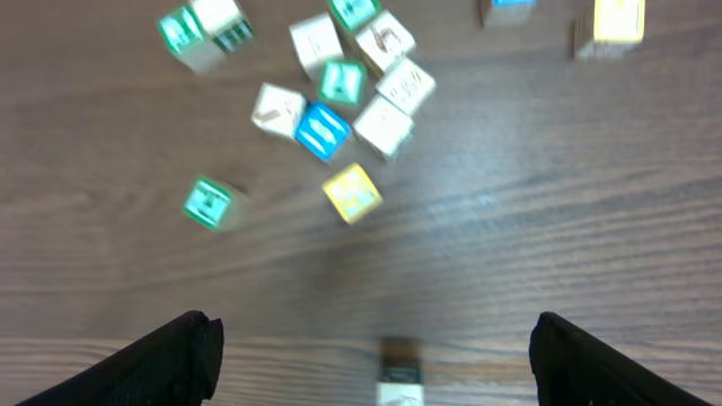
The image puts the small cube at (385, 125) at a depth of 10 inches.
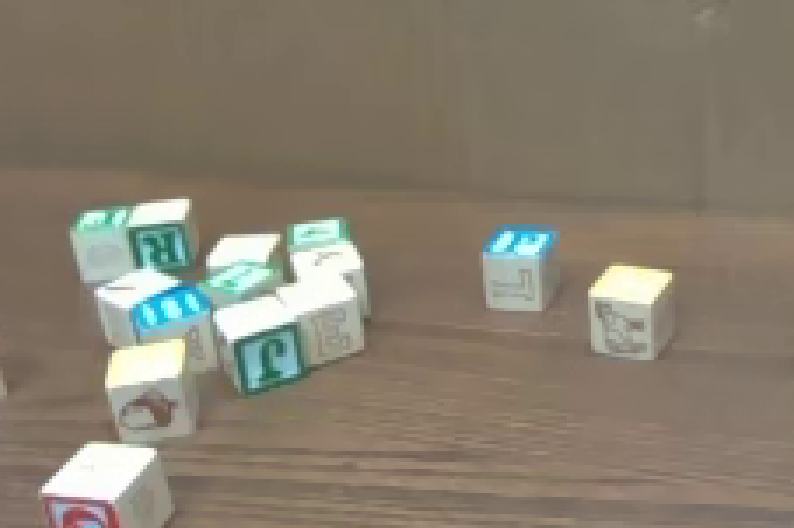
The image puts the white cube at (631, 295) at a depth of 19 inches.
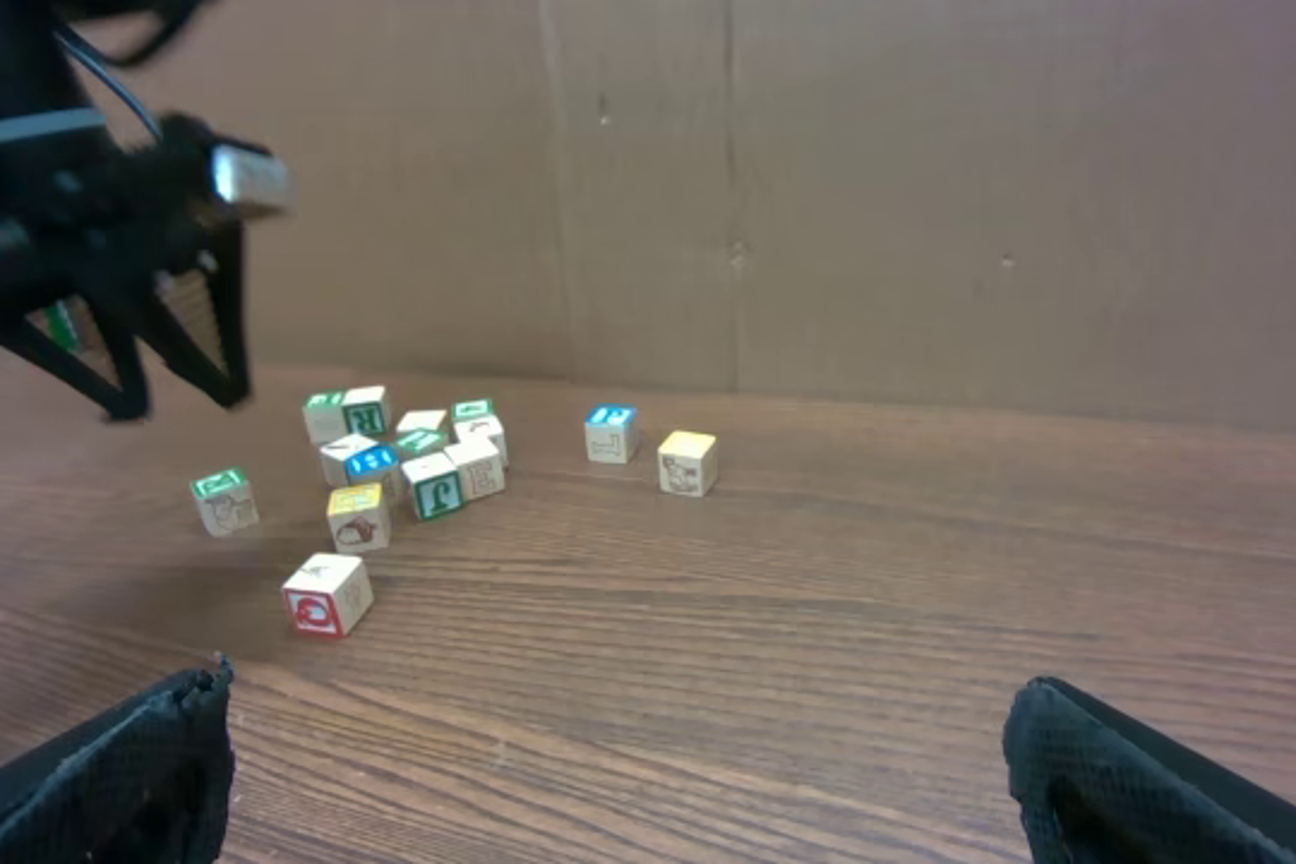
The image puts the white cube at (224, 493) at a depth of 19 inches.
